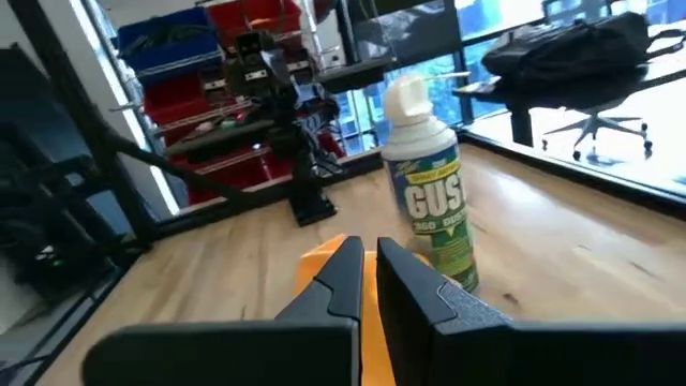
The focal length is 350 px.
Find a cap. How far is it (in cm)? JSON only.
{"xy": [408, 106], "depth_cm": 28.2}
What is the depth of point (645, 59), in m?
1.044
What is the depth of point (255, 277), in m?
0.482
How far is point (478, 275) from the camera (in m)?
0.357
